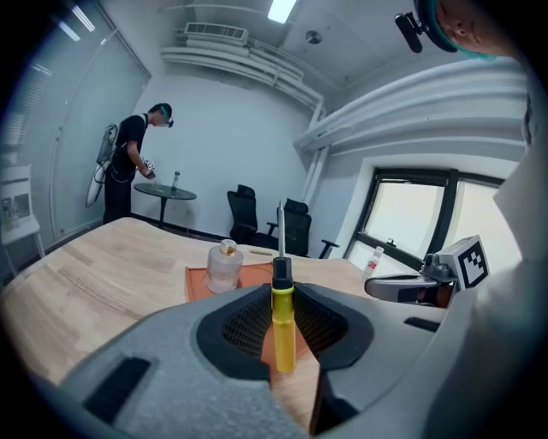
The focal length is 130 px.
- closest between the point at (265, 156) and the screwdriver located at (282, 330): screwdriver located at (282, 330)
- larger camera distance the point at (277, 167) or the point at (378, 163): point at (277, 167)
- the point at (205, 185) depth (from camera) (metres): 1.76
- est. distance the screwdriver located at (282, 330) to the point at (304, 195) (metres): 1.92
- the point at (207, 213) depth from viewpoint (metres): 1.87
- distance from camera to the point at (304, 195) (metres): 1.91
